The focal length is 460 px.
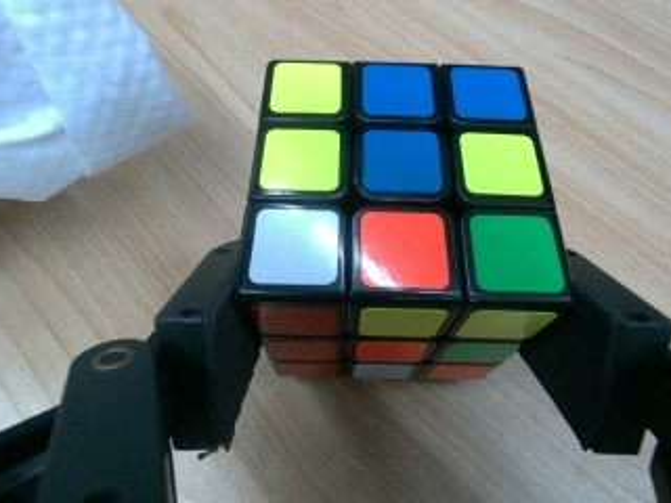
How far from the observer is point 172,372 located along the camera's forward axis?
0.065 m

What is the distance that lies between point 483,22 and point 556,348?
17.1cm

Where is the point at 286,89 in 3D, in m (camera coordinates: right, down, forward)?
(-0.009, -0.029, 0.081)

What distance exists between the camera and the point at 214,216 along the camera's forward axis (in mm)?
152

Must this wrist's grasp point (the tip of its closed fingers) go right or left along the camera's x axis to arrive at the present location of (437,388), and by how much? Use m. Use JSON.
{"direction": "right", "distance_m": 0.018}

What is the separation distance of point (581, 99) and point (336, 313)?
0.163 meters

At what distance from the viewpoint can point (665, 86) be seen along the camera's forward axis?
0.183m

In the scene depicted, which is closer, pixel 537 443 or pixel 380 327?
pixel 380 327

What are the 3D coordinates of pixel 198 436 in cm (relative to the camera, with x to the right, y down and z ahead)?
(-2.0, 2.7, 6.7)

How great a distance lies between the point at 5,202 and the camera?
15.3 centimetres

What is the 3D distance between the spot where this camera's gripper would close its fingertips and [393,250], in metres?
0.046

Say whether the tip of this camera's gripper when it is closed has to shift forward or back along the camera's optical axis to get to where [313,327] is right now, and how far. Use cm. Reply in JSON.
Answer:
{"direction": "back", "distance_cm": 3.7}

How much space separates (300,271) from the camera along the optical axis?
65mm

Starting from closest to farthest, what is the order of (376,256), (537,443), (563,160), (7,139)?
1. (376,256)
2. (7,139)
3. (537,443)
4. (563,160)

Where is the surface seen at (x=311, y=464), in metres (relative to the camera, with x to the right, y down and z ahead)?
(-0.006, 0.056, 0.119)

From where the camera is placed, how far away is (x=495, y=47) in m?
0.191

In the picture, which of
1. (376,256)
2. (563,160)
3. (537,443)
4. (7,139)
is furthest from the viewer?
(563,160)

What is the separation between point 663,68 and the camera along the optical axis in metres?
0.188

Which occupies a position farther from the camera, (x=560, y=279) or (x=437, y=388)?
(x=437, y=388)

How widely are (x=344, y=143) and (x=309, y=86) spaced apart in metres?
0.014

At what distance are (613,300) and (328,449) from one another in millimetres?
83

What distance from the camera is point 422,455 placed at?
120 millimetres

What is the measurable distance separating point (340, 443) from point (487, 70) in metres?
0.097

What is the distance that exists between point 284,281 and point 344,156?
24 millimetres

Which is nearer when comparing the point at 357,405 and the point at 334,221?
the point at 334,221

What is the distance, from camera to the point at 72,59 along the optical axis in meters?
0.086

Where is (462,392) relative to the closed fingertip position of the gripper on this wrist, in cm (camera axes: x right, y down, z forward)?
(2.5, 3.4, 1.6)
